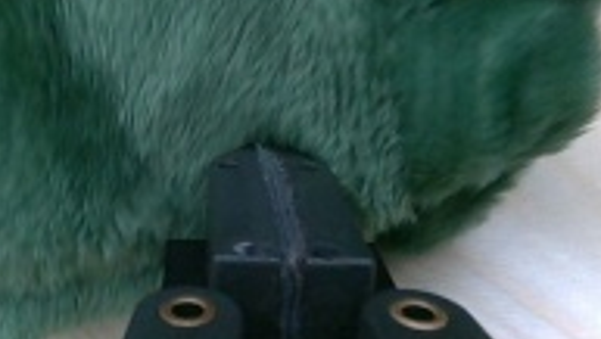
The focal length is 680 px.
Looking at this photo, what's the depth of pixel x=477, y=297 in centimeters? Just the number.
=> 13
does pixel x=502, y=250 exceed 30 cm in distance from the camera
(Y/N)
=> N
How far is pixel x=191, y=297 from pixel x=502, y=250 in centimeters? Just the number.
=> 8
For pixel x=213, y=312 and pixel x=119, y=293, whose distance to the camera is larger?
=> pixel x=119, y=293
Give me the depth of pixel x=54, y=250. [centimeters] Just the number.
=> 9
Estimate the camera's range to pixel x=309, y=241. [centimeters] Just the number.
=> 8
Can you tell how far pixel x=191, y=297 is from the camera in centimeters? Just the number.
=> 7
